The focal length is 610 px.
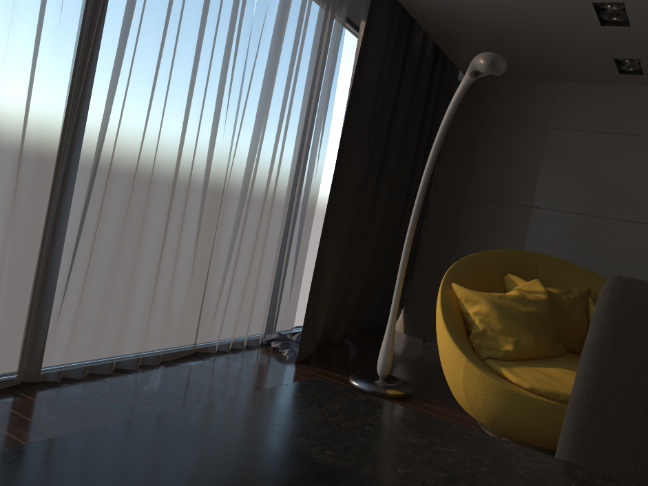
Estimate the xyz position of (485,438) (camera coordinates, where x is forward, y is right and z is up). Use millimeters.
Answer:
(658, 178, -217)

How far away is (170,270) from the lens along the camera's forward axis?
134 inches

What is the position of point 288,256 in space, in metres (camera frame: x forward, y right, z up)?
(4.45, -0.25, -0.10)

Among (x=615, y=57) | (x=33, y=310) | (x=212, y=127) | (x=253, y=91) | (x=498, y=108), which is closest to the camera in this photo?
(x=33, y=310)

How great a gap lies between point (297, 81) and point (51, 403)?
98.1 inches

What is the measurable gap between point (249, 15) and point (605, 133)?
9.89 feet

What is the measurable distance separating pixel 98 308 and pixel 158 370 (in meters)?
0.54

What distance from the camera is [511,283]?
3.51 m

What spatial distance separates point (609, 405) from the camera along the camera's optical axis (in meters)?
0.92

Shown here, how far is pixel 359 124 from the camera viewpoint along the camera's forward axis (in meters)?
4.20

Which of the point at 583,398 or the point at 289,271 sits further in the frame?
the point at 289,271

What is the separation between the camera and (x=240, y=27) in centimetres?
348

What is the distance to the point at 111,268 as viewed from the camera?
3.02 meters

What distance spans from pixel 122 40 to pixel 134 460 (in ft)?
8.67

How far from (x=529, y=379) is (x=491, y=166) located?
2.94 metres

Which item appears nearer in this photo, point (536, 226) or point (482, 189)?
point (536, 226)

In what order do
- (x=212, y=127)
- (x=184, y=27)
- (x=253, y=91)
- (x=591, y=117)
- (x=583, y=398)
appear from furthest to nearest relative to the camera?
(x=591, y=117) > (x=253, y=91) > (x=212, y=127) > (x=184, y=27) > (x=583, y=398)

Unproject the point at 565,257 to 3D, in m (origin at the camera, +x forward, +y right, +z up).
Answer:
(4.87, 2.02, -0.12)

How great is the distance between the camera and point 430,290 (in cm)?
569

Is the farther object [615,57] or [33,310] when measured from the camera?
[615,57]

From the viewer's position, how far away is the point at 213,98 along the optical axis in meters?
3.43

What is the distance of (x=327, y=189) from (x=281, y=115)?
1.04 meters

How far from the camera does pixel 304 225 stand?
14.9ft
